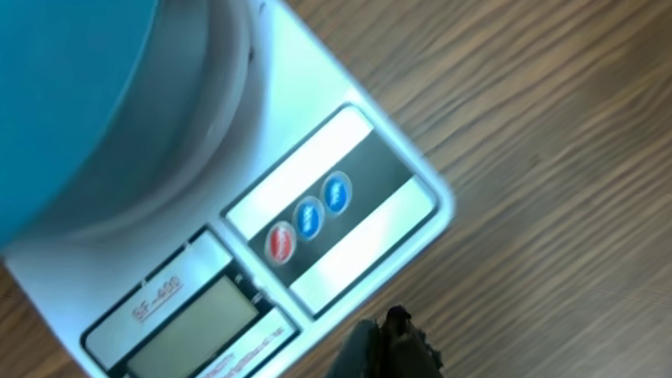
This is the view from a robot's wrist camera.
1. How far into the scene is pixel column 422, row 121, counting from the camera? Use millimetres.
201 millimetres.
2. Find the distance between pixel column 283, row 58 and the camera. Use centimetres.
19.0 centimetres.
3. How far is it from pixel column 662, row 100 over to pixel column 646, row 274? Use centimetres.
7.2 centimetres.
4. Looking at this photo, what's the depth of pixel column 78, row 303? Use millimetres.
197 millimetres.
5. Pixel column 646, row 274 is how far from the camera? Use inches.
7.1 inches.
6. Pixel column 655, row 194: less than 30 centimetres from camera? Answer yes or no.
Yes.
